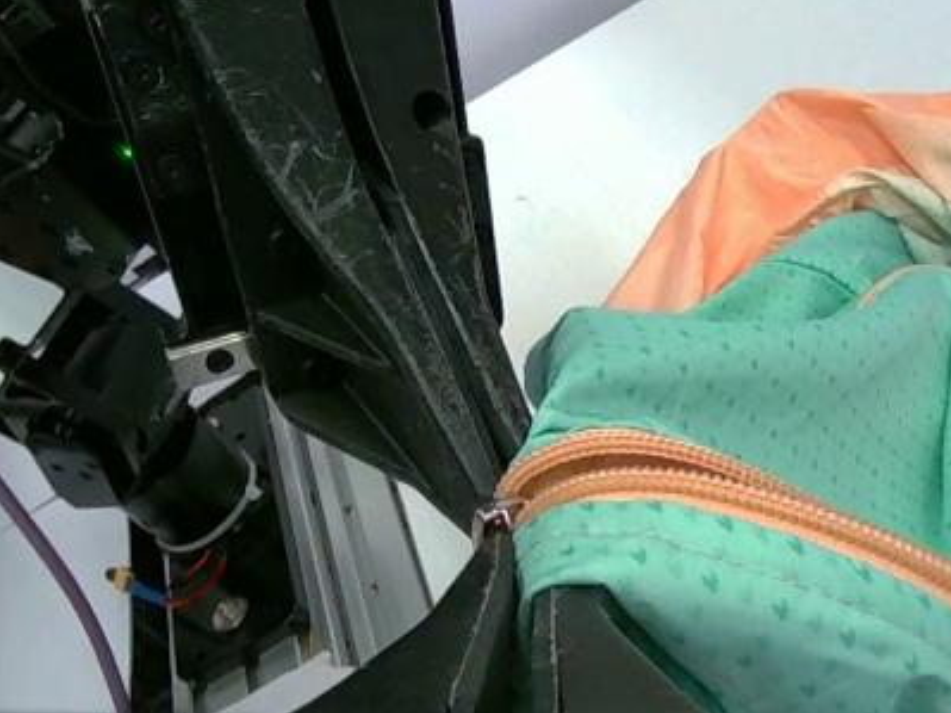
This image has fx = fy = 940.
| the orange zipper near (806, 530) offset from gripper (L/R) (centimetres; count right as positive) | +4 |
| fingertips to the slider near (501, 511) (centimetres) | 1 |
